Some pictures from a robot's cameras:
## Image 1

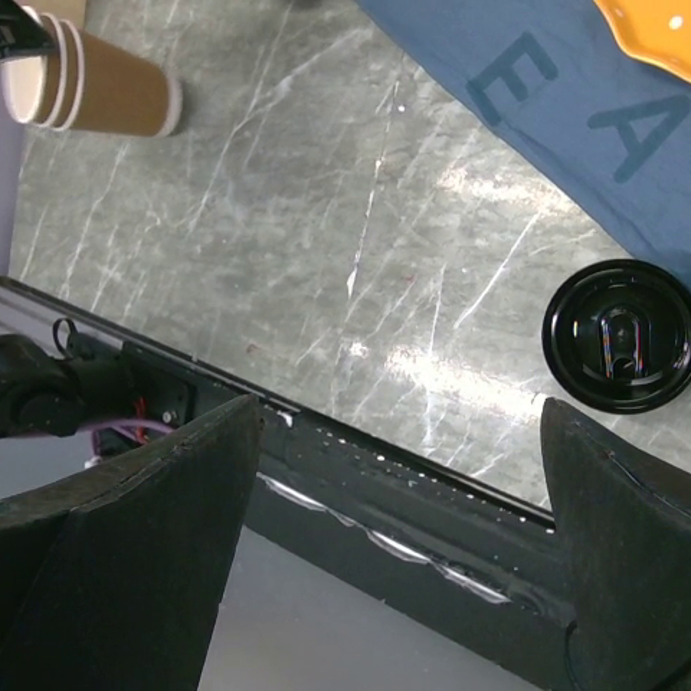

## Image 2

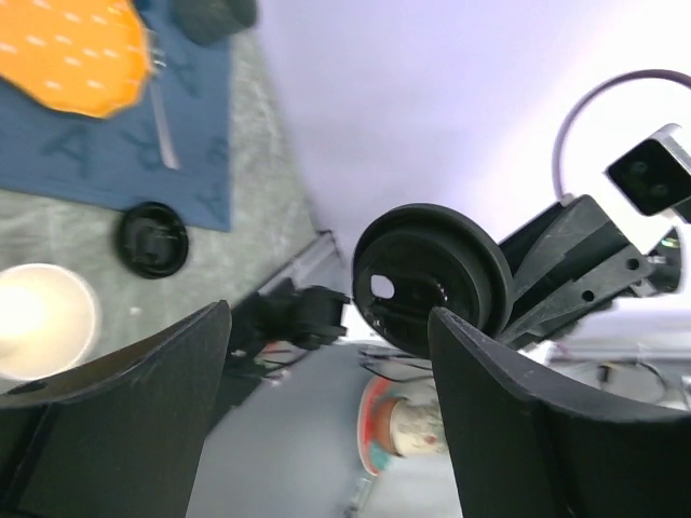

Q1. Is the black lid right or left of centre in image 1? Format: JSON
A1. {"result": "right"}

